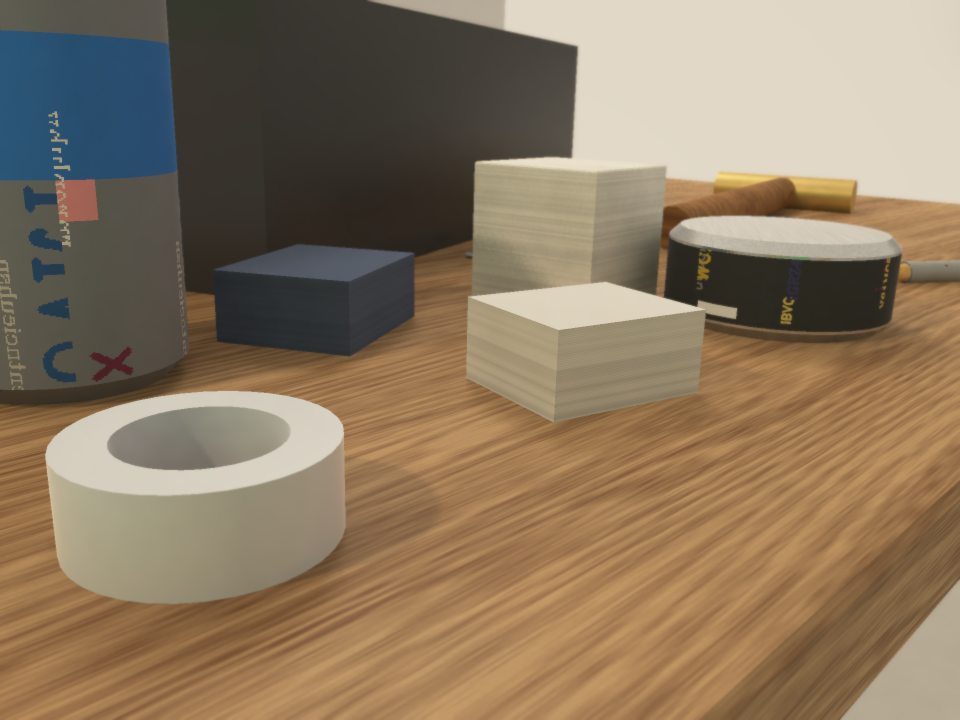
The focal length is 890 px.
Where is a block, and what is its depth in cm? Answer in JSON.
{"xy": [566, 224], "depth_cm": 33.2}
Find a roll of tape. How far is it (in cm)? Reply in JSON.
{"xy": [201, 511], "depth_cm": 13.9}
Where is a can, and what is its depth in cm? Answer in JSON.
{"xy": [784, 277], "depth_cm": 30.4}
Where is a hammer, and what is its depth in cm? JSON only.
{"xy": [762, 198], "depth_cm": 62.9}
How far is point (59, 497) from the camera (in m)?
0.145
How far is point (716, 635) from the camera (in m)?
0.138
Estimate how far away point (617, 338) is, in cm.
23.3
